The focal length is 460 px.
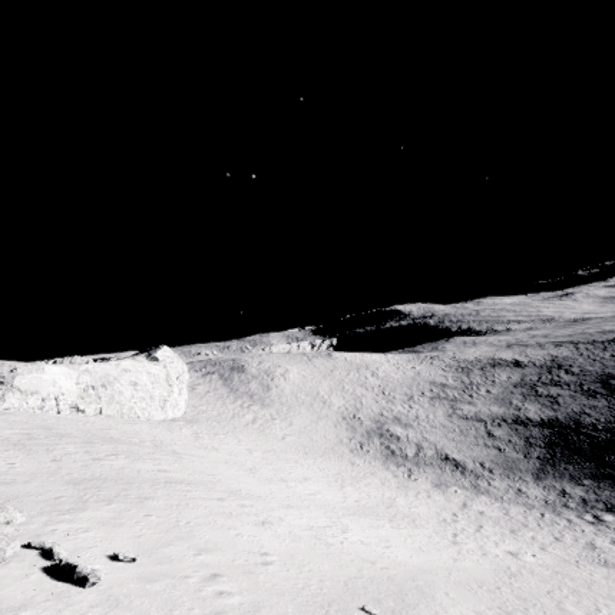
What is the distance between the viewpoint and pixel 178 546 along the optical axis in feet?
50.3

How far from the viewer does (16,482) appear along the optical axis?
61.4 feet

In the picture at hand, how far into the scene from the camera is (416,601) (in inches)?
580

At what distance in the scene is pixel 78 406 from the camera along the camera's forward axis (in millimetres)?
41237

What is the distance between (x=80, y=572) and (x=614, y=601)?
1997 centimetres

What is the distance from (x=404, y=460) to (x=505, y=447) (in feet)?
37.8

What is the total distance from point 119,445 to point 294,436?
24.3 meters

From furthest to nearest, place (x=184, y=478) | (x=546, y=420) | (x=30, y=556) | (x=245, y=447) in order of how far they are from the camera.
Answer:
1. (x=546, y=420)
2. (x=245, y=447)
3. (x=184, y=478)
4. (x=30, y=556)

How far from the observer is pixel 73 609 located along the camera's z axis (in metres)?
10.6

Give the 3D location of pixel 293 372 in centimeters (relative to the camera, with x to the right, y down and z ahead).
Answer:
(-188, 1088, 7519)

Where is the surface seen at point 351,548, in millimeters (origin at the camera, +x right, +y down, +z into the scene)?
(1997, 10410, 19376)

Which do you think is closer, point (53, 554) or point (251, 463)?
point (53, 554)

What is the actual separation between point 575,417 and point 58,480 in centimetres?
5306

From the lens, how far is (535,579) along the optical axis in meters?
19.8

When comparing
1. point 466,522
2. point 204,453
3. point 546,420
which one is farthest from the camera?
point 546,420

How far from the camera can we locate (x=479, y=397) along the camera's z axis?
64.7m

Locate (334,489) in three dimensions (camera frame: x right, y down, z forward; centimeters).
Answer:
(227, 1417, 3500)

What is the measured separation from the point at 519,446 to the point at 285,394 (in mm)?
31512

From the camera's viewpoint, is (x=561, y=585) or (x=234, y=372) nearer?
(x=561, y=585)

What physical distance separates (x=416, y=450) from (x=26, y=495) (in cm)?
4072

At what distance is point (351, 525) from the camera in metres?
23.8

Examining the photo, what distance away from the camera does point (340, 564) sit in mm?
16981

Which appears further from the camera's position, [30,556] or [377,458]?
[377,458]
